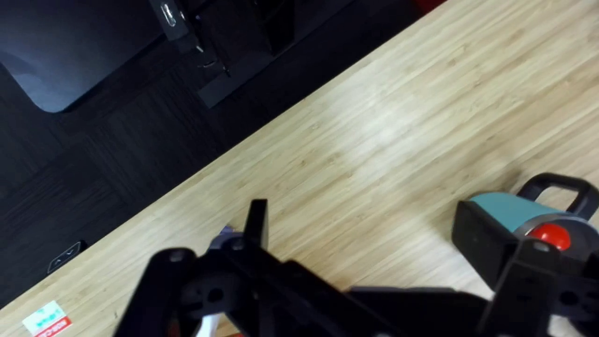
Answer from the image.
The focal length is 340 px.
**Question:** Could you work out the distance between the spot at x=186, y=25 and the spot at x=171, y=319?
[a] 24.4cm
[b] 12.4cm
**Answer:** [a]

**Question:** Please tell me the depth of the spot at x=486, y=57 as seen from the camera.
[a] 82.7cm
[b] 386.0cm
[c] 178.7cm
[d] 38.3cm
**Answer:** [d]

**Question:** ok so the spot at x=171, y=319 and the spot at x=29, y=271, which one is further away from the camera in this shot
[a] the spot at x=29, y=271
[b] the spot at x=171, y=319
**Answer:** [a]

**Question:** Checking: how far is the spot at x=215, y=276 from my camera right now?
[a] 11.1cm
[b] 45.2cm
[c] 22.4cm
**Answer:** [a]

